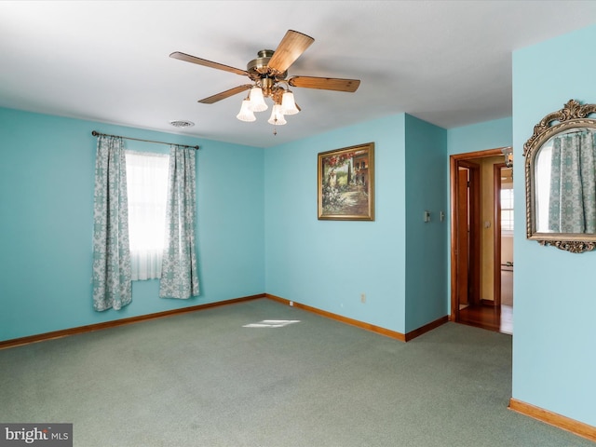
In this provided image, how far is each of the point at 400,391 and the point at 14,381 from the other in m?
3.14

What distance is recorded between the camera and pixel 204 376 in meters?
2.88

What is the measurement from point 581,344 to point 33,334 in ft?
16.2

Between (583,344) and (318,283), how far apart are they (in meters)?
3.02

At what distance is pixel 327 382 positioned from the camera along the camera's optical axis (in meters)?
2.76

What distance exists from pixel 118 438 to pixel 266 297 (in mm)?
3654

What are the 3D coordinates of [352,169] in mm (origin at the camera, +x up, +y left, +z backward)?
(667, -678, -4207)

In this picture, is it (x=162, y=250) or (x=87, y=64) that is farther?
(x=162, y=250)

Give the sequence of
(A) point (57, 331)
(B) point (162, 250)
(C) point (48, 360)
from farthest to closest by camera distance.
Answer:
1. (B) point (162, 250)
2. (A) point (57, 331)
3. (C) point (48, 360)

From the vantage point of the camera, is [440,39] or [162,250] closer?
[440,39]

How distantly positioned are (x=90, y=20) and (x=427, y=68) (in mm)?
2264

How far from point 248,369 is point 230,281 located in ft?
7.84

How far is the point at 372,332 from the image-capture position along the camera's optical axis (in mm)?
3941

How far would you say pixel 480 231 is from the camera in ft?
17.3

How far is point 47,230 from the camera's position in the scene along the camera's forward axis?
12.4ft

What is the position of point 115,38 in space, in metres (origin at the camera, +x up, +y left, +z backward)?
(1.17, 1.16, -2.14)

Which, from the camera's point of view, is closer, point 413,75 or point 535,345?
point 535,345

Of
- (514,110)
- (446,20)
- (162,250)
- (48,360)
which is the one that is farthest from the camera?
(162,250)

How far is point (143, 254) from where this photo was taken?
4.46 meters

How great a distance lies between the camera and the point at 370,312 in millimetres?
4043

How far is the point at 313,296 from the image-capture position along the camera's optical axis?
481 cm

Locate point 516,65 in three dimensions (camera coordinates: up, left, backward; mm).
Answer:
(1079, -1493, -2311)

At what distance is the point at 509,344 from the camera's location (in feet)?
11.7
